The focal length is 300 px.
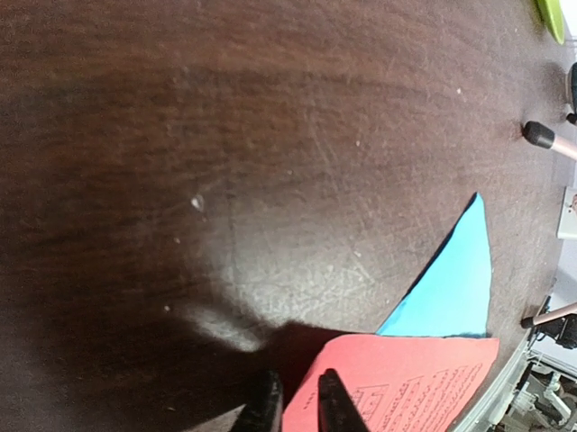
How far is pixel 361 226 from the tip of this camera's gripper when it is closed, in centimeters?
5.7

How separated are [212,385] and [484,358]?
314mm

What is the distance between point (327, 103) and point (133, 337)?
82 mm

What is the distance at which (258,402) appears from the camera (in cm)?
7.0

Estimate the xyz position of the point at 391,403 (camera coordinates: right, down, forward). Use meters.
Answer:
(0.057, 0.106, 0.154)

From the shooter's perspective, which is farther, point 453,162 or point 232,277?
point 453,162

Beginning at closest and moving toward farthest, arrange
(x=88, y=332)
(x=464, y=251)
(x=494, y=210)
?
(x=88, y=332)
(x=464, y=251)
(x=494, y=210)

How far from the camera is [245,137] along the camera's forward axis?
0.072m

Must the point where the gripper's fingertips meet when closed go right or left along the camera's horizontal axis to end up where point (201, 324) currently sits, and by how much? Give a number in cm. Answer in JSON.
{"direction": "left", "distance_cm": 2.7}

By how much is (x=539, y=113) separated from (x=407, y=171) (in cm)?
26.3

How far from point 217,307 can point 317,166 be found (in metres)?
0.048

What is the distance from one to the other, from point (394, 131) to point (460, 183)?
6.3 cm

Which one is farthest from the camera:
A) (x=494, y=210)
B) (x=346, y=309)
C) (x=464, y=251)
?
(x=494, y=210)

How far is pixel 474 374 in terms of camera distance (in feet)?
0.865

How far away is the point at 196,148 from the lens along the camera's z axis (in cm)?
6.5

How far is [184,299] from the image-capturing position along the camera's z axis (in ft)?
0.235

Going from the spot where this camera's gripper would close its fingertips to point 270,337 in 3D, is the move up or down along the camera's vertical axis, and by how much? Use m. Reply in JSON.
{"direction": "up", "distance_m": 0.018}

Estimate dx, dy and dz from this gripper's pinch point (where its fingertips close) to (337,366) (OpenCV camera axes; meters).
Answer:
(0.015, 0.004, 0.019)

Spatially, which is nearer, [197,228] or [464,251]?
[197,228]

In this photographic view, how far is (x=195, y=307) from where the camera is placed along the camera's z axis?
2.90 inches

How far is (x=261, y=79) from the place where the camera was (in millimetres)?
70

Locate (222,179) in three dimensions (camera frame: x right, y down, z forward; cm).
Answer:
(-1.8, -1.1, 7.1)

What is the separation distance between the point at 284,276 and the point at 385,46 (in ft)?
0.279

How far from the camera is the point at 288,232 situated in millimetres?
85

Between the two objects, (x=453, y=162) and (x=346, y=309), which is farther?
(x=453, y=162)

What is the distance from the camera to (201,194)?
0.069 meters

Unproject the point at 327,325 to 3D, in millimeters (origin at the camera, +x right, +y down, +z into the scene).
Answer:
(11, 36, 104)
